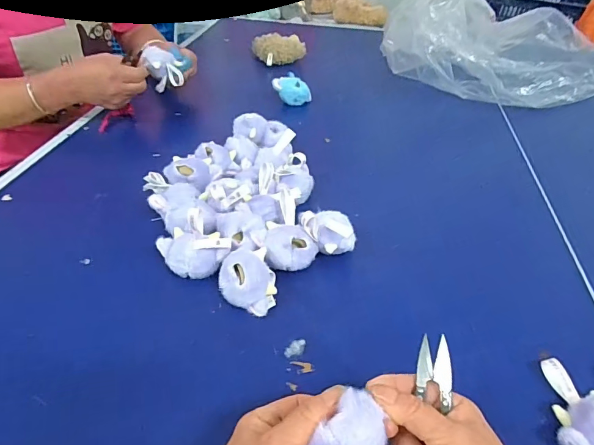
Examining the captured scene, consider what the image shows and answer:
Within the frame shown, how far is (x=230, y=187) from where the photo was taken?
1.658 feet

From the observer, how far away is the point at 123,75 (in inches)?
25.25

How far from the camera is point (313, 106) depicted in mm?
798

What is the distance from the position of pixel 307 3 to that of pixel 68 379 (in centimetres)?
139.9

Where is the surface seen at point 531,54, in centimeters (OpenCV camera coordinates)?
(47.6, -34.1, 84.0)

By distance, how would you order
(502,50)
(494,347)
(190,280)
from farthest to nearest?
(502,50), (190,280), (494,347)

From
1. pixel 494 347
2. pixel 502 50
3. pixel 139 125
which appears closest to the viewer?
pixel 494 347

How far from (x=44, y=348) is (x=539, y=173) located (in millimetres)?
686

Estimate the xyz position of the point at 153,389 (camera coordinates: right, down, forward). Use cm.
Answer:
(-12.3, 14.3, 35.6)

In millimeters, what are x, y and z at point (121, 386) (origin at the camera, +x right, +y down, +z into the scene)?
(-151, 141, 357)

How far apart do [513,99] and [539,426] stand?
0.655 m

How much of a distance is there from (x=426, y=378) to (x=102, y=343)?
0.290 meters

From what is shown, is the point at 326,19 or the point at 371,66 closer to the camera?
the point at 371,66

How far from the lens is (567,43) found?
31.17 inches

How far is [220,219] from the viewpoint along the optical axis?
1.567 ft

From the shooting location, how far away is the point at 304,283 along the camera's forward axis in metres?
0.451

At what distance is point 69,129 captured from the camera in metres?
0.693

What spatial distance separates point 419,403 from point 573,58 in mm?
823

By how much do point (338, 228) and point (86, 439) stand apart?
30.2cm

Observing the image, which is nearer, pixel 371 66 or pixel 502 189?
pixel 502 189

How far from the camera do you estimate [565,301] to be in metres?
0.459

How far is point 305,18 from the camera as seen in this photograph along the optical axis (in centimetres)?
133.6

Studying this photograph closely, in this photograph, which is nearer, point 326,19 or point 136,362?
point 136,362
